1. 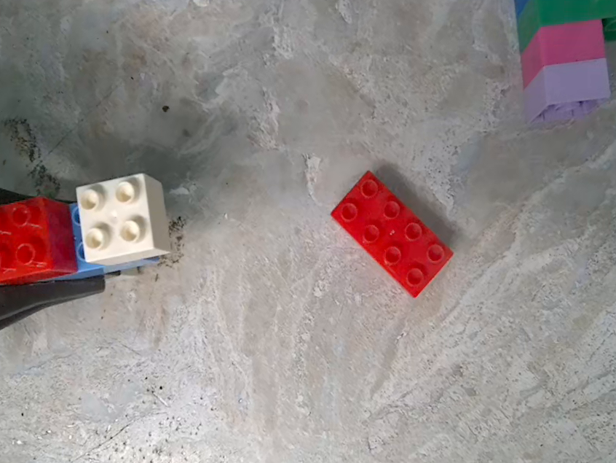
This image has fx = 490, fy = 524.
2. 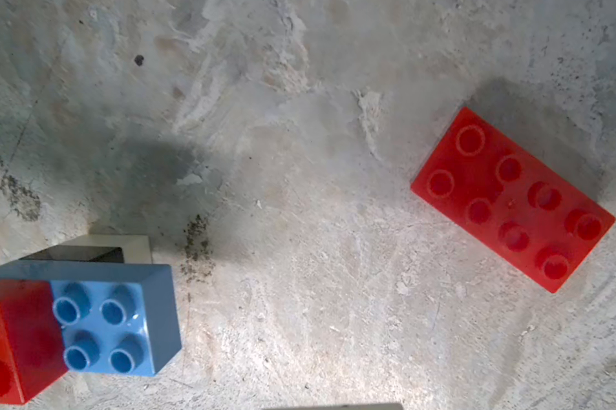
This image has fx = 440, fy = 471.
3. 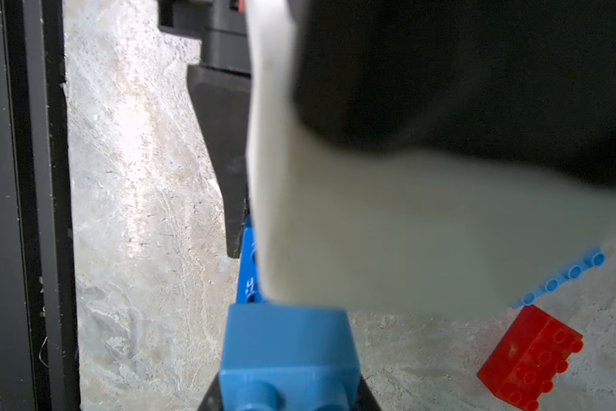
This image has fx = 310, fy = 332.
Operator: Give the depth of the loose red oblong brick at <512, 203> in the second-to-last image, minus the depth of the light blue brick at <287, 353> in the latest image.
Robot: 7.3 cm
